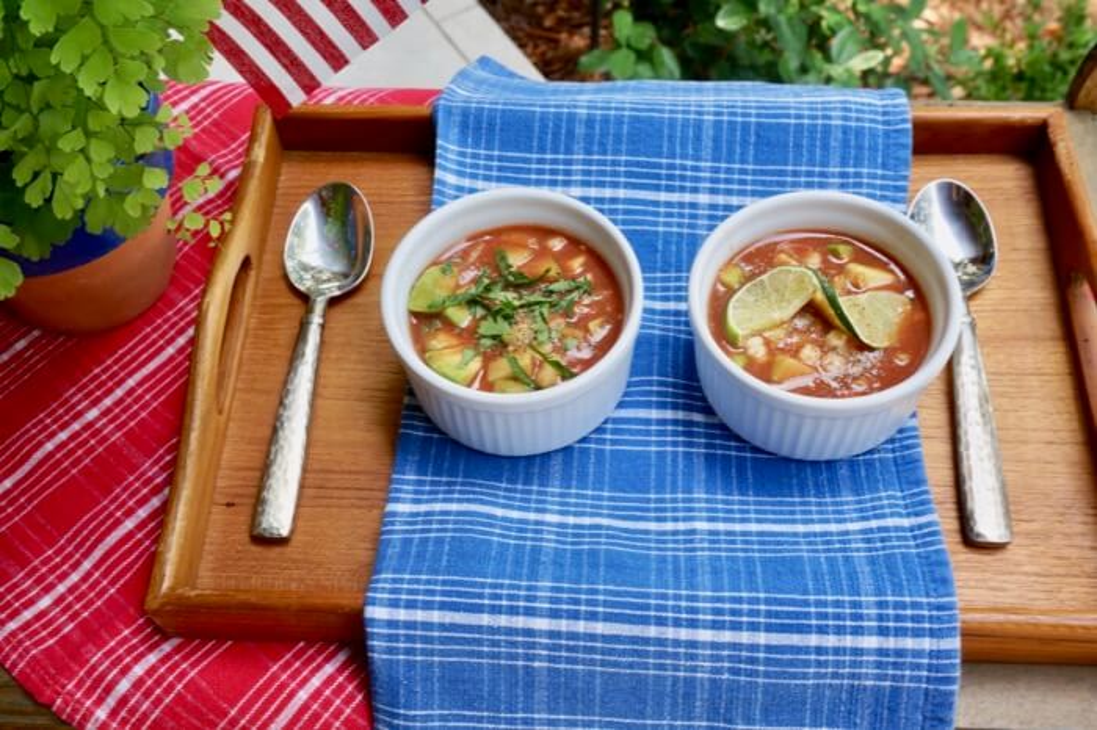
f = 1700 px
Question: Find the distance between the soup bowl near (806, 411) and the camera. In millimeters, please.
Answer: 668

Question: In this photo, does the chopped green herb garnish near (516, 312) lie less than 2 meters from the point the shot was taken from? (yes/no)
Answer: Yes.

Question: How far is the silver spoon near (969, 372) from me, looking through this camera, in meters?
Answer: 0.72

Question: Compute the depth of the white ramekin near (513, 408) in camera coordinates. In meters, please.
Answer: 0.67

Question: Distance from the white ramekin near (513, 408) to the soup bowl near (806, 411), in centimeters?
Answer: 12

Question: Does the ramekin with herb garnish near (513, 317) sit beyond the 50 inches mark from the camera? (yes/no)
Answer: No.

